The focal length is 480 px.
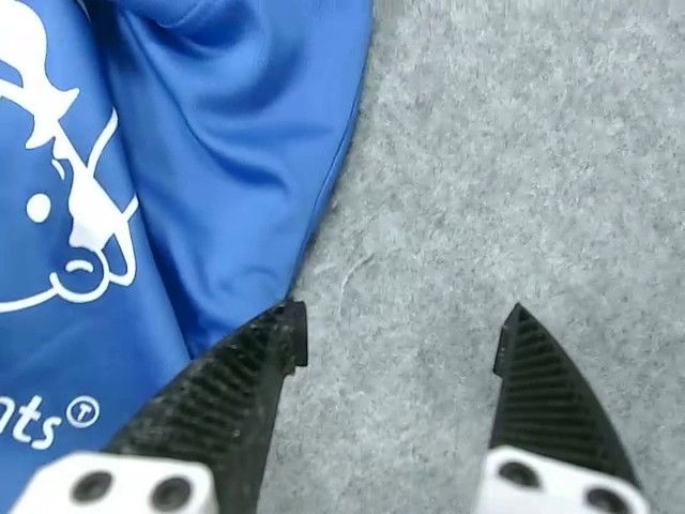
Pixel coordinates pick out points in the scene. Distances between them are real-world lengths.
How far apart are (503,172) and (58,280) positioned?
19.1 cm

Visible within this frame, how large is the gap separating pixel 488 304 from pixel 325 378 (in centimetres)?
7.7

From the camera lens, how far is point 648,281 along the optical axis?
212 millimetres

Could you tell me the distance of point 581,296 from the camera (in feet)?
0.694

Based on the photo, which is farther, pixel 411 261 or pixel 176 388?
pixel 411 261

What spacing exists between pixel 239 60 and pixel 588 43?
15.0 centimetres

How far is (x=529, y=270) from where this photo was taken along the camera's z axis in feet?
0.693

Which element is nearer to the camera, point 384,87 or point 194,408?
point 194,408

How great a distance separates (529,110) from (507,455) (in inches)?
6.76

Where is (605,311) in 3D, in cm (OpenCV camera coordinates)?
(11.6, 2.6, 21.2)

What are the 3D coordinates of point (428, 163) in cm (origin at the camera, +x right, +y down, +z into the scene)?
(4.0, -3.8, 21.1)

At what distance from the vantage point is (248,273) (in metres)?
0.209

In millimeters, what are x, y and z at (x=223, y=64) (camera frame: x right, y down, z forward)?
(-47, -76, 200)

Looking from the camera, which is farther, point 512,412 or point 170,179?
point 170,179

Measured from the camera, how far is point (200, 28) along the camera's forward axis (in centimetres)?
19.3

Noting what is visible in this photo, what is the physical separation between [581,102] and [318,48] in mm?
116

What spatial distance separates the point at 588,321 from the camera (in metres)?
0.212

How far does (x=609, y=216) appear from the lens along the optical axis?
21.1cm

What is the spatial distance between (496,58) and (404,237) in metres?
0.087

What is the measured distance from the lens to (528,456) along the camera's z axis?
78 mm

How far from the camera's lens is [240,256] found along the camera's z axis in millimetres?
210
